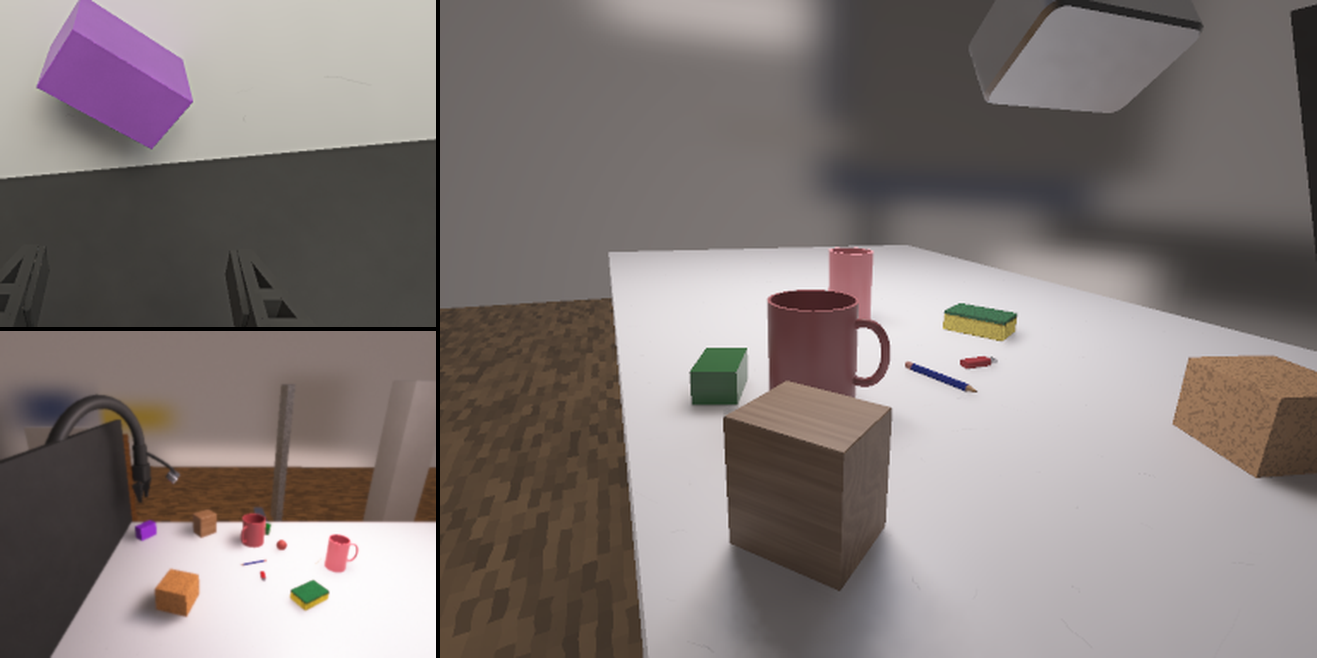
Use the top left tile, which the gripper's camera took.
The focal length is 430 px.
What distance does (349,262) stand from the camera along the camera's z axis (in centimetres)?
27.3

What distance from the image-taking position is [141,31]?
0.869 ft

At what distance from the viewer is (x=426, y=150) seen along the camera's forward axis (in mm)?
357

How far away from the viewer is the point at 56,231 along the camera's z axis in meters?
0.28

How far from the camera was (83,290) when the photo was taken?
0.811 ft

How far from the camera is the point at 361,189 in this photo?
0.32 metres

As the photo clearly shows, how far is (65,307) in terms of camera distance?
0.24 metres
